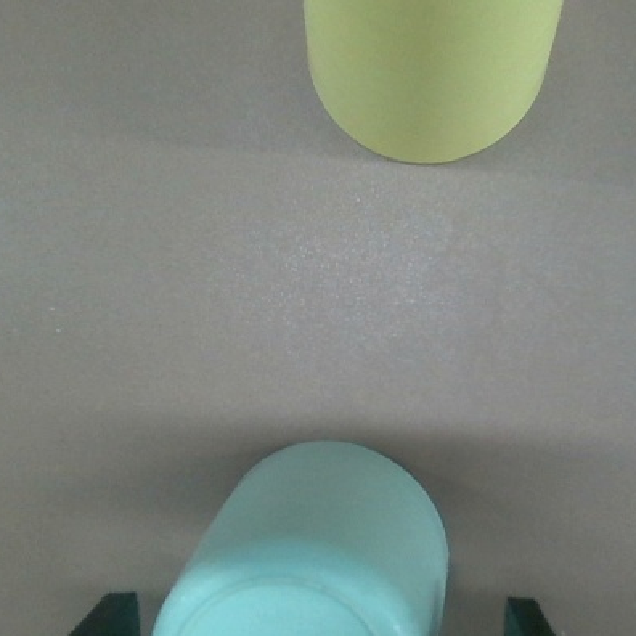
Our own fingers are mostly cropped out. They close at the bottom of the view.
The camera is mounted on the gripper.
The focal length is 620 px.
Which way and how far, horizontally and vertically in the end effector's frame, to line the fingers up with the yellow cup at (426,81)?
0.025m right, 0.137m up
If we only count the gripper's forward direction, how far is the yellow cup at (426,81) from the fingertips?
0.006m
